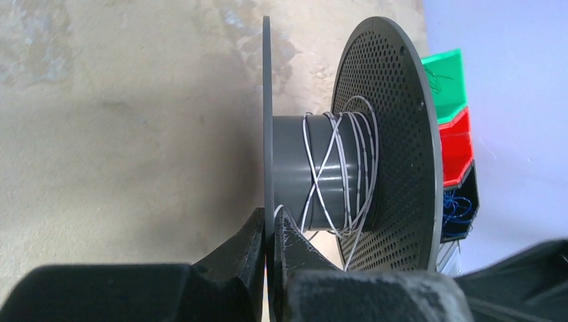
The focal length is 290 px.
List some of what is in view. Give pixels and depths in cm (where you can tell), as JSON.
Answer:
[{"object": "black bin", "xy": [462, 204], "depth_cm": 64.2}, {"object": "thin whitish cable", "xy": [341, 168]}]

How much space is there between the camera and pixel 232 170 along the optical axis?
27.8 centimetres

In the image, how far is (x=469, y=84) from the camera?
0.67 m

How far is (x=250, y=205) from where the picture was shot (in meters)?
0.29

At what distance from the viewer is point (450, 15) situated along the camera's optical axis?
66.6cm

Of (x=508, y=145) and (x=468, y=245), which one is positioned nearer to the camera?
(x=508, y=145)

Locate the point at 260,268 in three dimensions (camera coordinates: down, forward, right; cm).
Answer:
(3.3, 9.1, -0.9)

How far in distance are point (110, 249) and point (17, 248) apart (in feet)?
0.16

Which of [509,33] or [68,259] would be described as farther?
[509,33]

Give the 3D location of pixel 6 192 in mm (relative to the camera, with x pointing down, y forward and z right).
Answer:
(16, 166, -164)

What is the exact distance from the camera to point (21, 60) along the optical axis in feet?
0.56

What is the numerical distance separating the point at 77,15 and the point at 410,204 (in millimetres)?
239

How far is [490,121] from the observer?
0.66m

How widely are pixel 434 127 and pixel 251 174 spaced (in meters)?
0.21

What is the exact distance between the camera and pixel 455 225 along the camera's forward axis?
60.3cm

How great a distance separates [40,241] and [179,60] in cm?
16.3

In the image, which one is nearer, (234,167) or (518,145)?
(234,167)

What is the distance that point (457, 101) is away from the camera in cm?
59.2
